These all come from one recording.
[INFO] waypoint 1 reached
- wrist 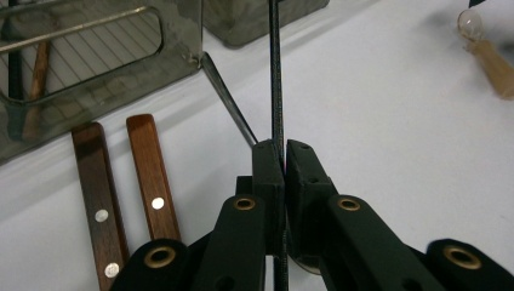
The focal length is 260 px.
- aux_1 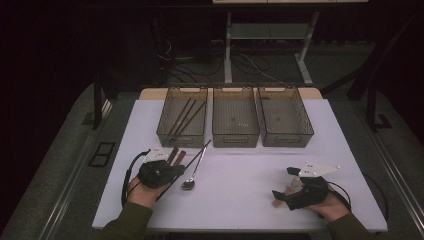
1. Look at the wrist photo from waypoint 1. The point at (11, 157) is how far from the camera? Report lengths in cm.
14.5 cm.
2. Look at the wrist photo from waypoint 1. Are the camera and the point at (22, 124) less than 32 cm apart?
Yes.
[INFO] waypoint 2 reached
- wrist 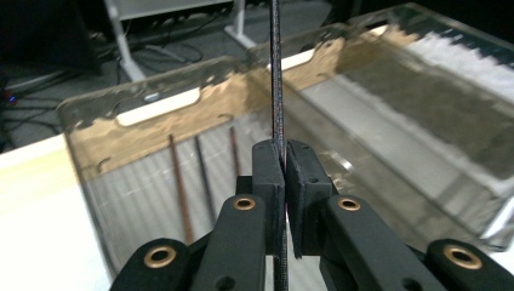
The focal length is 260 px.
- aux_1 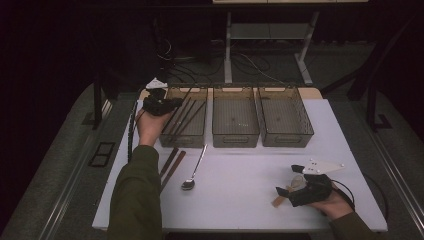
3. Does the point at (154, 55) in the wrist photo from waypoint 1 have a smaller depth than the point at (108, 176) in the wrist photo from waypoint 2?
Yes.
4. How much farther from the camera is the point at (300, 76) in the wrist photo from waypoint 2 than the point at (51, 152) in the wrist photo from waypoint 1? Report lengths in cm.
21.1 cm.
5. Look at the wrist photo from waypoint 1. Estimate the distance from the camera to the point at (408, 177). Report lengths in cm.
18.6 cm.
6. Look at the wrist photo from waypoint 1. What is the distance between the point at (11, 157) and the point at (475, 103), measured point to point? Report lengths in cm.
35.9 cm.
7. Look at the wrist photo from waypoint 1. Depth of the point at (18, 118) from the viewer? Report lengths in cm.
13.1 cm.
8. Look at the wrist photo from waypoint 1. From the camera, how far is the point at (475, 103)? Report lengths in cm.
24.5 cm.
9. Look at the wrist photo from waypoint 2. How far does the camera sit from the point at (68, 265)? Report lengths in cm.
19.3 cm.
